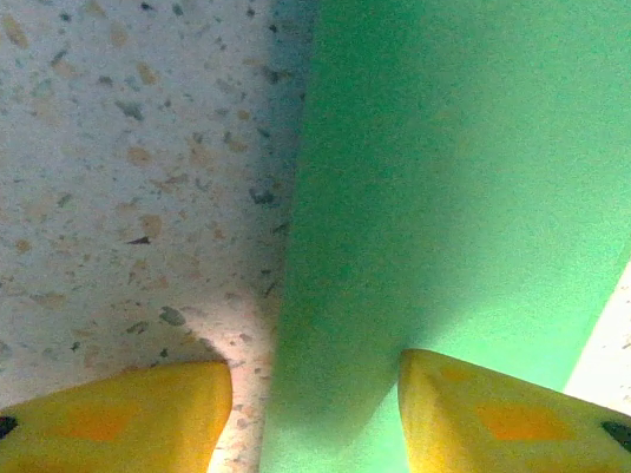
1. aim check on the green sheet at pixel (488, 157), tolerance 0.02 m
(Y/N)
N
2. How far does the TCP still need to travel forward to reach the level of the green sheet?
0.010 m
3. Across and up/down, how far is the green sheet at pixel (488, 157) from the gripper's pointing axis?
right 0.033 m and up 0.043 m
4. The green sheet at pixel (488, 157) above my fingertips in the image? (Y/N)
Y
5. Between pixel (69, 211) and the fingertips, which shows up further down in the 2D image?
the fingertips
